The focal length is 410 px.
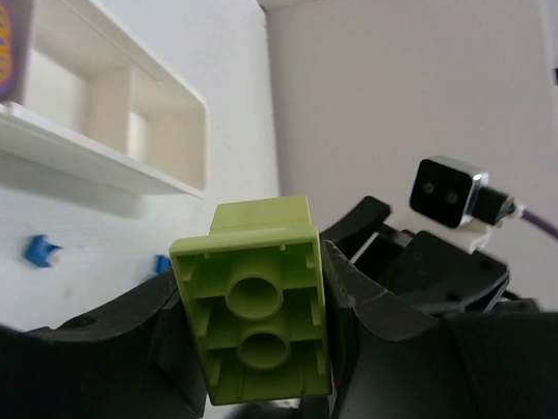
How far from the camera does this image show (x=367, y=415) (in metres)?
0.08

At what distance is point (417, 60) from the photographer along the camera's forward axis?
795 millimetres

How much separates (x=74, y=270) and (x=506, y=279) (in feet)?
0.93

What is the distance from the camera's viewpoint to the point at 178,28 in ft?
1.57

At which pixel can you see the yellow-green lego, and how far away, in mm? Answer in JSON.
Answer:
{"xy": [255, 306], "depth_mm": 102}

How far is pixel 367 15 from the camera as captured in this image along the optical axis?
2.727ft

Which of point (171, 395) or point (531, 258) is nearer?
point (171, 395)

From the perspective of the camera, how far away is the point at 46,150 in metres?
0.24

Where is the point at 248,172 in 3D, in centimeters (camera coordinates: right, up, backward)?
(-4.9, 6.1, -66.6)

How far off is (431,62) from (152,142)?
62.2cm

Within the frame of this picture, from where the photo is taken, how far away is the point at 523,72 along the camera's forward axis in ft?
2.43

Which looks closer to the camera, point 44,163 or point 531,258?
point 44,163

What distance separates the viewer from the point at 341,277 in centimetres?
10.6

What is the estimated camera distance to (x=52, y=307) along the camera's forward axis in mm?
274

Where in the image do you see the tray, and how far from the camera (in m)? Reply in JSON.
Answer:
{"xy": [93, 150], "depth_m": 0.235}

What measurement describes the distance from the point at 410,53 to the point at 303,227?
2.660 ft

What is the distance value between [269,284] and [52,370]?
6.1cm

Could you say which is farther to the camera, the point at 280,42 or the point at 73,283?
the point at 280,42

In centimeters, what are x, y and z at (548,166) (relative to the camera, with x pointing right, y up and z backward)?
(49.6, 7.8, -72.6)
